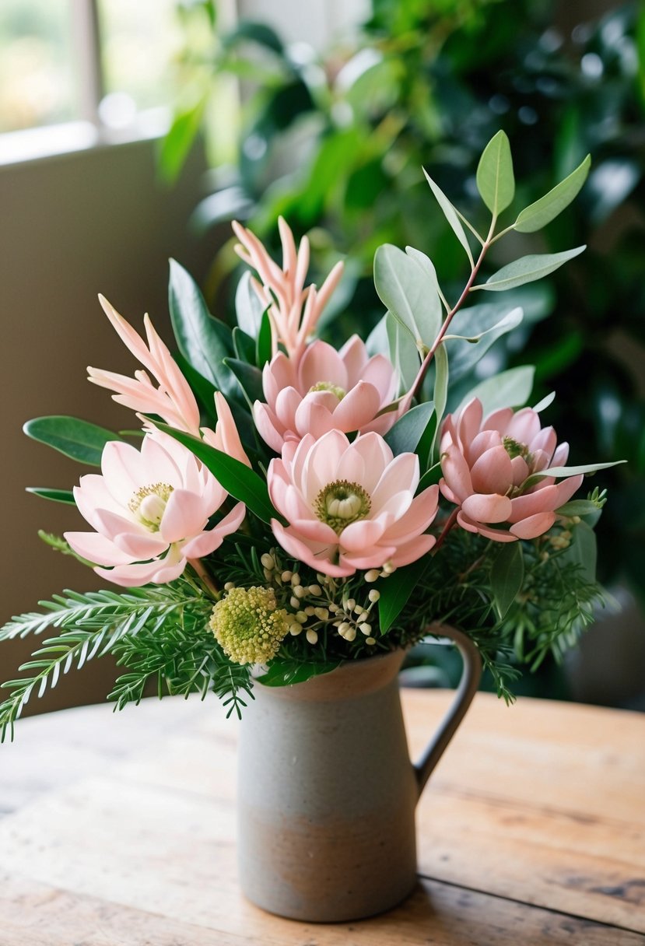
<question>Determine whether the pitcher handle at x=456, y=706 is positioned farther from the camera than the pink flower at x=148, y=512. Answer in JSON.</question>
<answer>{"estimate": true}</answer>
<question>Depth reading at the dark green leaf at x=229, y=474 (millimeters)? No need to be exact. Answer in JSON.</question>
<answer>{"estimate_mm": 1055}</answer>
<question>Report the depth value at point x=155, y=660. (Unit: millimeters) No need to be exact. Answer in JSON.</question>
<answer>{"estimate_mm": 1099}</answer>
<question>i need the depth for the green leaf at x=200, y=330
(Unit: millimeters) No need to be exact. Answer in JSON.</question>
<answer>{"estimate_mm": 1192}</answer>
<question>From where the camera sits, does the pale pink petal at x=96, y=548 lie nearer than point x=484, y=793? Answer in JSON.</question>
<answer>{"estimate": true}</answer>
